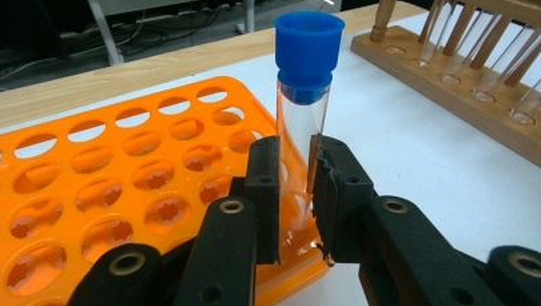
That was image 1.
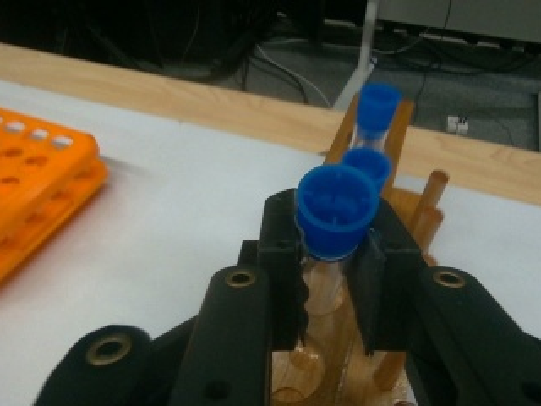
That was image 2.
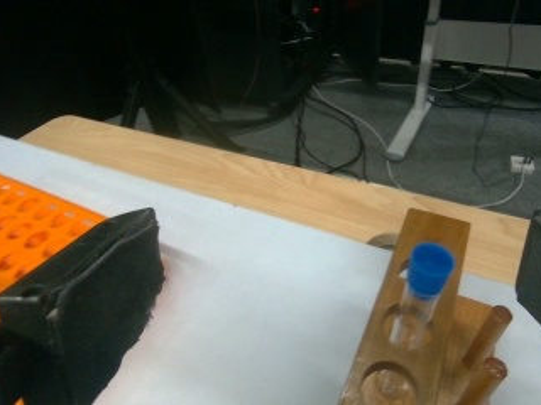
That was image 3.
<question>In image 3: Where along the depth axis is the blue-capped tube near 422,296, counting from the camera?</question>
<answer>Roughly 14.0 centimeters.</answer>
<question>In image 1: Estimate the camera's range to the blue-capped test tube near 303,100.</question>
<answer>The depth is 6.4 centimeters.</answer>
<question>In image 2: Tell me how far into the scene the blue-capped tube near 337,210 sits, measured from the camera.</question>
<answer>It's 9.2 centimeters away.</answer>
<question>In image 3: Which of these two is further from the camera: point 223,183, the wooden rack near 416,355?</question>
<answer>Farther: point 223,183</answer>
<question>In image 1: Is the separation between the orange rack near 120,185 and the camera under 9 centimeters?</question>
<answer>no</answer>
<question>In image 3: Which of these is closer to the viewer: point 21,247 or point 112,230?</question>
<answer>Point 112,230.</answer>
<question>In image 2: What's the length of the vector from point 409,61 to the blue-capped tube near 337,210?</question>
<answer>It comes to 186.3 centimeters.</answer>
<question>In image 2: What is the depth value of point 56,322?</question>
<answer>Somewhere near 21.9 centimeters.</answer>
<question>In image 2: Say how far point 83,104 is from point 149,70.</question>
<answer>About 126.8 centimeters apart.</answer>
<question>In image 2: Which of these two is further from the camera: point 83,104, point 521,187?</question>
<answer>Point 83,104, I'd say.</answer>
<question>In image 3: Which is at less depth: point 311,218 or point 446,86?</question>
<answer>Point 311,218 is nearer.</answer>
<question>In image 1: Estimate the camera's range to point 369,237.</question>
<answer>It's 7.2 centimeters away.</answer>
